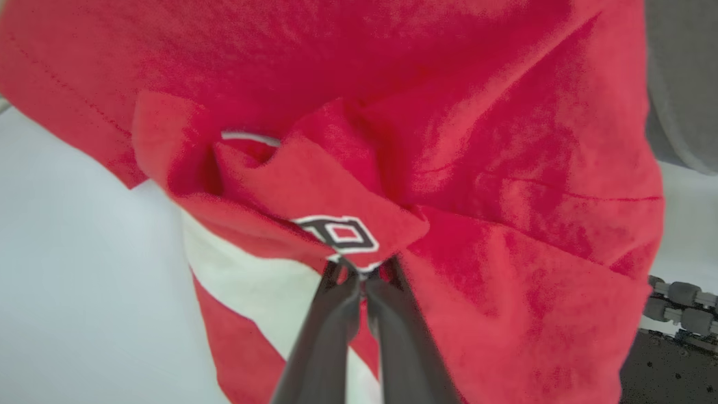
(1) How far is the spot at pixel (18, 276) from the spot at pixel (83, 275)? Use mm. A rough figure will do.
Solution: Approximately 21 mm
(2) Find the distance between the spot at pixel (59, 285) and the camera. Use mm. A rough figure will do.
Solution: Approximately 131 mm
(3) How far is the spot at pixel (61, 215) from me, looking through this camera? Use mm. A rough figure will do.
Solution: Approximately 129 mm
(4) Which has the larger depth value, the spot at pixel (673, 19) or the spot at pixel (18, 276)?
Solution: The spot at pixel (673, 19)
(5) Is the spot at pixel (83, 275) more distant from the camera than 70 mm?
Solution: Yep
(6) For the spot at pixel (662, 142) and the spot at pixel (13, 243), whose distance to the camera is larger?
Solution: The spot at pixel (662, 142)
